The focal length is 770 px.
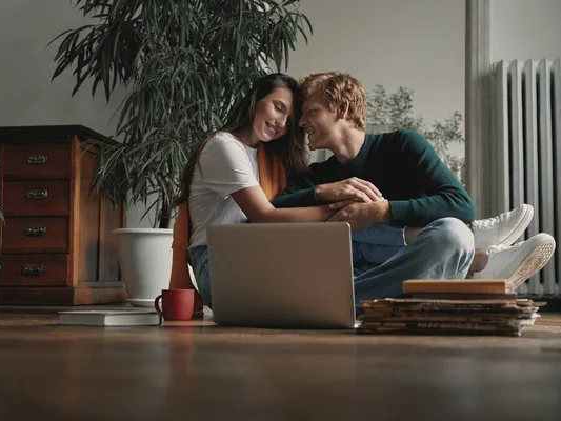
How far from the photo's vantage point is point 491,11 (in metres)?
4.29

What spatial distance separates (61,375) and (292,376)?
11.7 inches

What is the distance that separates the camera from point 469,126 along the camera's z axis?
4269 millimetres

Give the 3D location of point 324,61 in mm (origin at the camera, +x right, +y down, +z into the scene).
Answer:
(273, -919, 4751)

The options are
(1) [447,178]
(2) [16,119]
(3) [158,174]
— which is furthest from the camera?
(2) [16,119]

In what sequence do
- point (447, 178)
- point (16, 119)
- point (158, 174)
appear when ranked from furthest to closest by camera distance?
point (16, 119), point (158, 174), point (447, 178)

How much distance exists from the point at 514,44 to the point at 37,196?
8.80 feet

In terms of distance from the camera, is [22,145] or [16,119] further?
[16,119]

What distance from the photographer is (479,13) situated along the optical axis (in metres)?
4.27

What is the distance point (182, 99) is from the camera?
3621 millimetres

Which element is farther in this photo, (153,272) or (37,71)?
(37,71)

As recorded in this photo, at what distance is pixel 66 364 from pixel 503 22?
12.3 feet

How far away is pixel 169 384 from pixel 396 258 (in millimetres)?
1262

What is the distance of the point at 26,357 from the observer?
122cm

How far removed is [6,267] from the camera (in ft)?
12.3

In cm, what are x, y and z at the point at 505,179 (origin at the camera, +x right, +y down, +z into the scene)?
(119, -16, 409)

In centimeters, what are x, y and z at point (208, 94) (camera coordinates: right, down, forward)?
(-35, -56, 372)

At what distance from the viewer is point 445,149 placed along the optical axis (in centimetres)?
462

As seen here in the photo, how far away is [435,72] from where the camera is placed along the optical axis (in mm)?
4702

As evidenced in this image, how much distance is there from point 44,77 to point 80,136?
1.00 m

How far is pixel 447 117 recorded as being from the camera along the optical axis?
4.65 m

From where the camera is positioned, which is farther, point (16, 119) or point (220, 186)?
point (16, 119)

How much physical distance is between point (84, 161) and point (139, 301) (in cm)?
79
